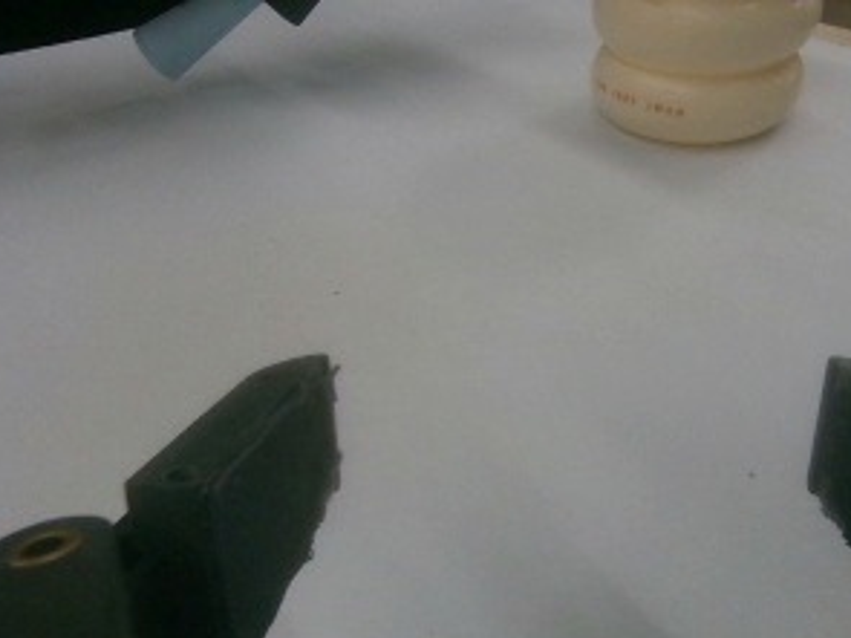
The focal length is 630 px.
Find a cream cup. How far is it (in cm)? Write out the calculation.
Pixel: (702, 73)
Edge pixels: (592, 73), (800, 73)
Size in the image = 800 − 592 = 208 px
Physical size ≈ 9.6 cm
Depth = focal length × physical size / size in the image = 630 × 9.6 / 208 = 29.1 cm
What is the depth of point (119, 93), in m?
0.379
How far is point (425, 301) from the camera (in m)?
0.226
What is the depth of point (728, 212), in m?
0.262
